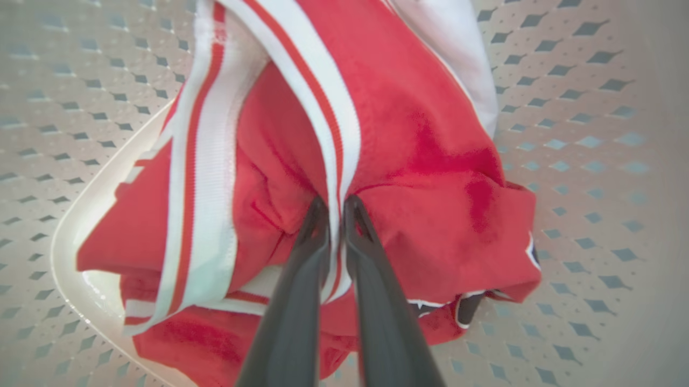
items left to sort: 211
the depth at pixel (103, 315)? 6.2 inches
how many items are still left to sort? there are 211 items left to sort.
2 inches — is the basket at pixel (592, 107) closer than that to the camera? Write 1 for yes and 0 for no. 0
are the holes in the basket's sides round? no, they're diamond-shaped.
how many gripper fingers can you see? there are two.
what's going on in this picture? a gripper is reaching into a pale basket with diamond-shaped holes and pinching some red fabric with white stripes.
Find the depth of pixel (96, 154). 5.1 inches
